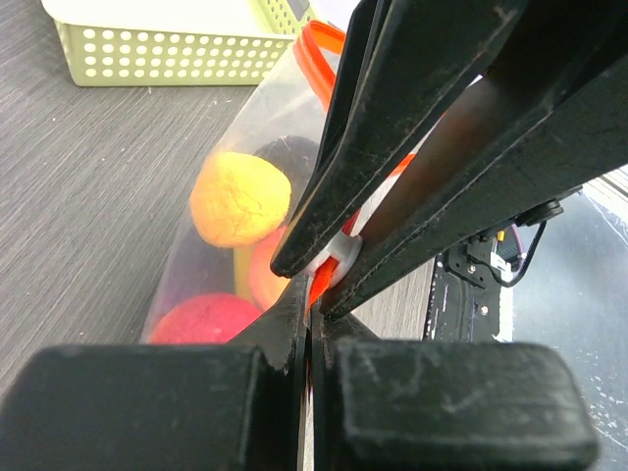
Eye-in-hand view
Which is farther out, the spot at column 500, row 122 or the spot at column 298, row 250? spot at column 298, row 250
Which is farther out, the spot at column 305, row 307 or the spot at column 584, row 349? spot at column 584, row 349
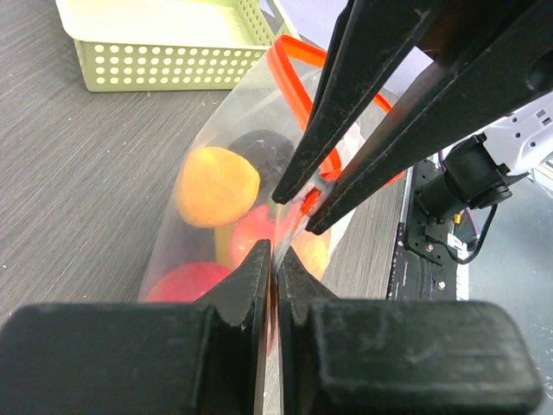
Which is farther out, the spot at column 384, row 381 or the spot at column 418, row 296? spot at column 418, row 296
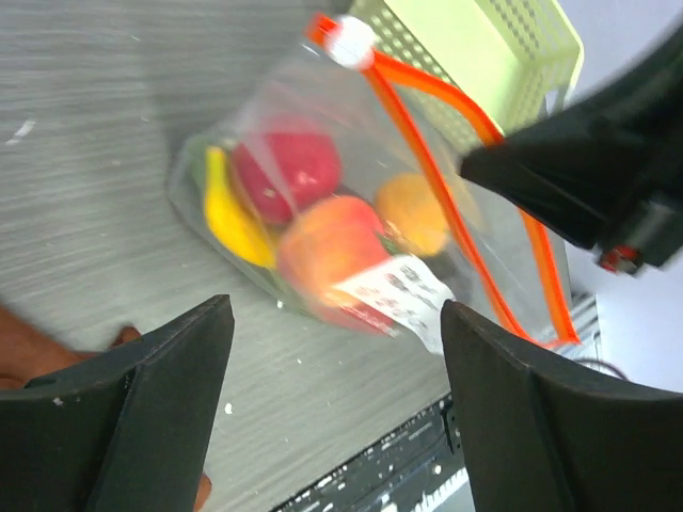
Which is farther out, the spot at column 359, row 484 or the spot at column 221, row 348? spot at column 359, row 484
